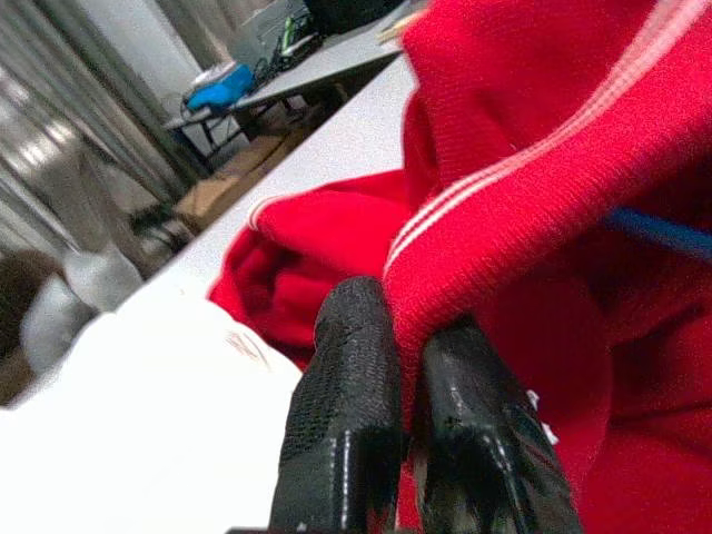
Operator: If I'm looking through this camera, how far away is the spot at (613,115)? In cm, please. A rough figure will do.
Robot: Its depth is about 7cm.
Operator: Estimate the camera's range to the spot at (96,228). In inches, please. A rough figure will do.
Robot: It's 43in away.
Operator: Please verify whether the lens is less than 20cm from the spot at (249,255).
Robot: no
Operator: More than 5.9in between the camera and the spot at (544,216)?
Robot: no
